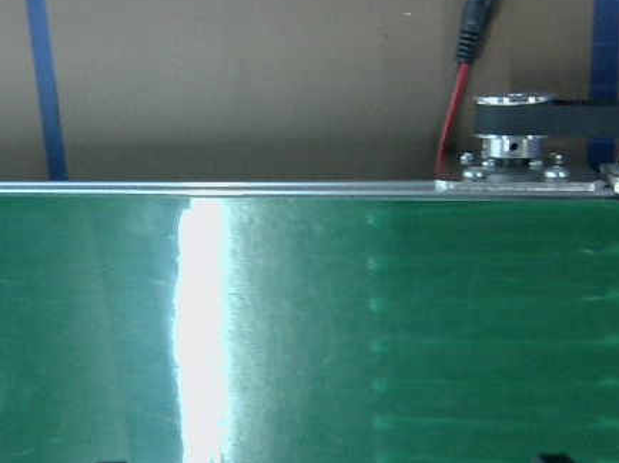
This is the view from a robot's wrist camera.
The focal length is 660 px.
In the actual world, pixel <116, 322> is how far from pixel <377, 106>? 13.7 cm
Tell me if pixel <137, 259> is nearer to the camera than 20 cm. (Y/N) N
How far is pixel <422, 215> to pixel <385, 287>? About 2.8 cm.
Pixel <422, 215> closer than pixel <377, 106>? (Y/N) Y
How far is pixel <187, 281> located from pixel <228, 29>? approx 11.5 cm
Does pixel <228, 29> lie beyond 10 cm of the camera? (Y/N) Y
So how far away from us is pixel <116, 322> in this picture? 24.9 cm from the camera.
